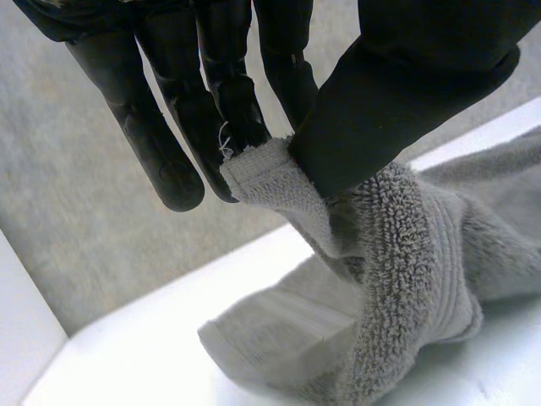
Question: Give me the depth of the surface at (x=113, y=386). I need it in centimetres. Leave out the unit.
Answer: 36.0

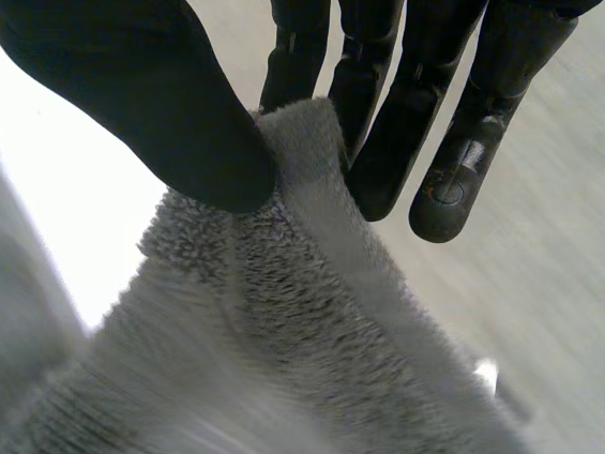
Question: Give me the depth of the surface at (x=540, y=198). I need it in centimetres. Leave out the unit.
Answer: 53.5

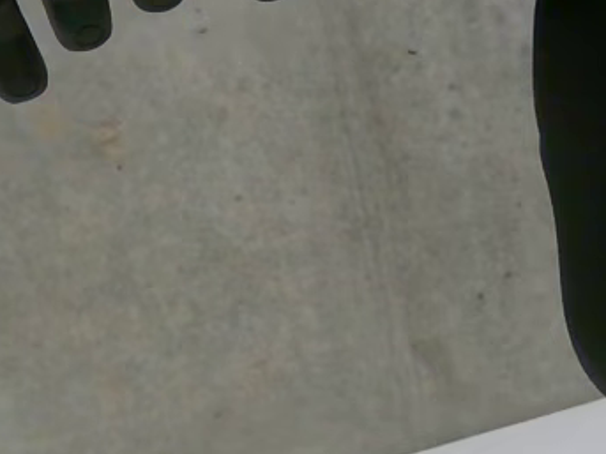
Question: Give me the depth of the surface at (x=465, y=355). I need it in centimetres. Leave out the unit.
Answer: 76.6

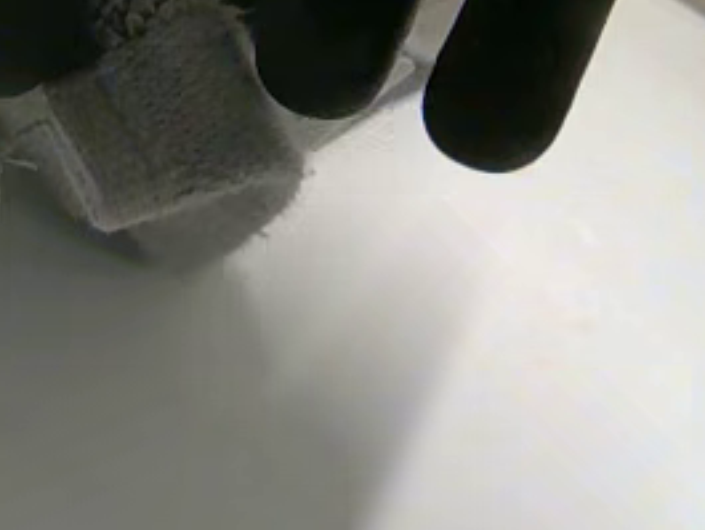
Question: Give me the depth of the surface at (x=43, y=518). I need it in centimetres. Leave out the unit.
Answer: 19.0

